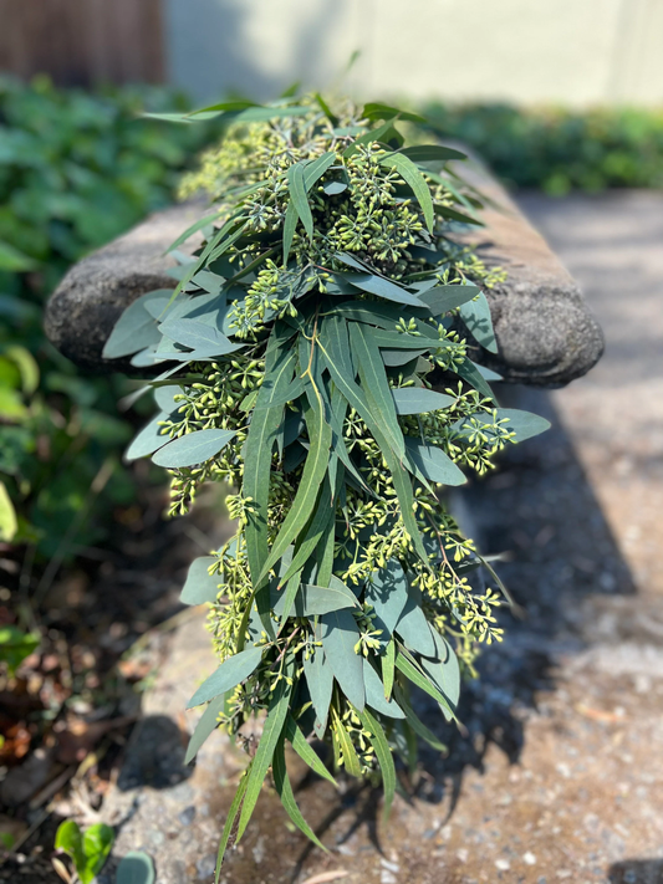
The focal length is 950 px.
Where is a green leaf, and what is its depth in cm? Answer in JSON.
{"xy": [265, 445], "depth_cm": 58.3}
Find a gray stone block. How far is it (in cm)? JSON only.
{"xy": [515, 305], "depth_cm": 71.4}
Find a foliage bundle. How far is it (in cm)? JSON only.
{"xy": [330, 432], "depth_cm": 58.5}
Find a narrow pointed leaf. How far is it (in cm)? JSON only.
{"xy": [290, 796], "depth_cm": 61.8}
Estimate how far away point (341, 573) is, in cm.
61.6
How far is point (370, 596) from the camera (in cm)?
62.6
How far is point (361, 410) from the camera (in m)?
0.588
